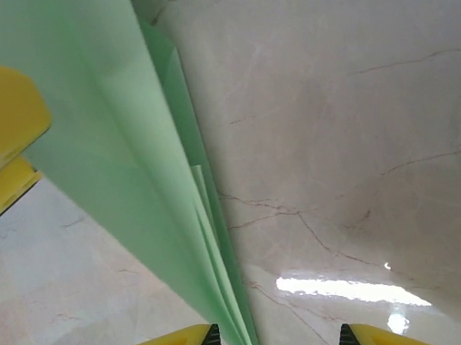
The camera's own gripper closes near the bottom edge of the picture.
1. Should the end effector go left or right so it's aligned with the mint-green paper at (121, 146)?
Left.
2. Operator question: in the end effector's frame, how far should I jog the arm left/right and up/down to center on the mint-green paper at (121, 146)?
0.064 m left, then 0.030 m up.
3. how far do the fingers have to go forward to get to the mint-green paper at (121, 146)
About 0.074 m.
